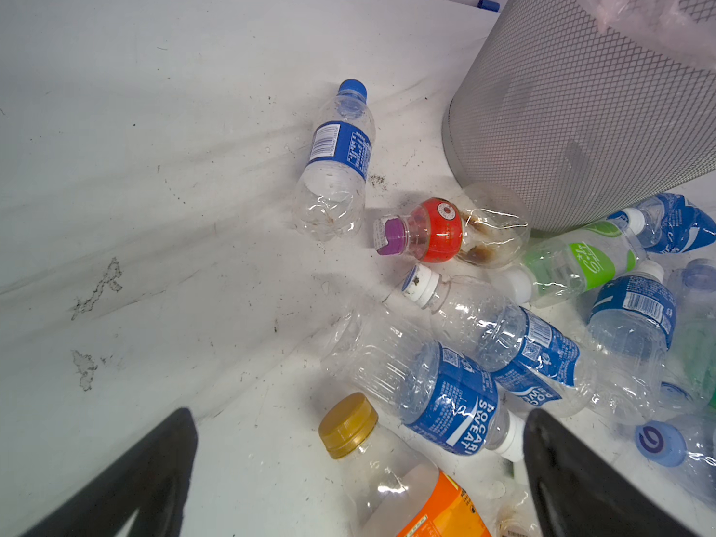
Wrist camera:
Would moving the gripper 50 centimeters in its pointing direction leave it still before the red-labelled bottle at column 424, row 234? Nope
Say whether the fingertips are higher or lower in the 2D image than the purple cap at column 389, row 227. Lower
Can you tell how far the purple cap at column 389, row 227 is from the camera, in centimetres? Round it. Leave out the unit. 28
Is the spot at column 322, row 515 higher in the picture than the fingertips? Nope
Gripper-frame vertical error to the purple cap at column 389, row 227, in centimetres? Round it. 3 down
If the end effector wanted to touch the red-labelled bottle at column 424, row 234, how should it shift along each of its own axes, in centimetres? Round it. 6 right, then 3 down, then 20 forward
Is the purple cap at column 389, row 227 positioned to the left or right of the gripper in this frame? right
